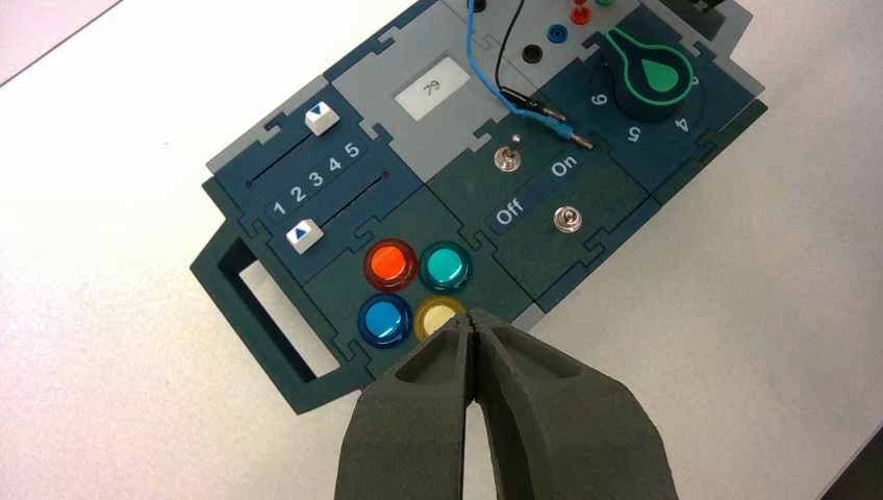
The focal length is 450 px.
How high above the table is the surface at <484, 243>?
9 cm
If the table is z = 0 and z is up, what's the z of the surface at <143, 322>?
0 cm
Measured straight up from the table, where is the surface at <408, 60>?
9 cm
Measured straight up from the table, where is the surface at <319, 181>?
9 cm
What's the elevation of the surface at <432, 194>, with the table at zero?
9 cm
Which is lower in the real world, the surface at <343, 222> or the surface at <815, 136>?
The surface at <815, 136>
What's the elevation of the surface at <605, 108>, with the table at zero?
9 cm
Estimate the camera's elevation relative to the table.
36 cm
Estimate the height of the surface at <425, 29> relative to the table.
9 cm
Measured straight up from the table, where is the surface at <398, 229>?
9 cm
